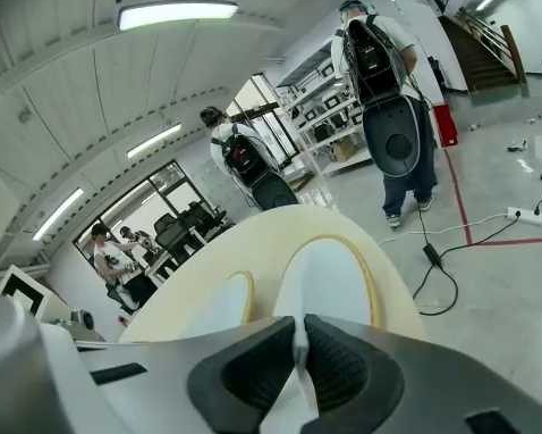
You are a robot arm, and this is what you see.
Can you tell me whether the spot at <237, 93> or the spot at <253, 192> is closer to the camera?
the spot at <253, 192>
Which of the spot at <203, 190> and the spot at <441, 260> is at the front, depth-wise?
the spot at <441, 260>
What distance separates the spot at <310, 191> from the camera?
316 centimeters
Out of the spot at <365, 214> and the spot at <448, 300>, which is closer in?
the spot at <448, 300>
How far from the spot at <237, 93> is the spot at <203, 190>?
268 centimeters
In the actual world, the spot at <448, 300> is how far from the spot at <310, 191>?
279 centimeters
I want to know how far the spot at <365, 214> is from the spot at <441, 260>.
95 centimeters
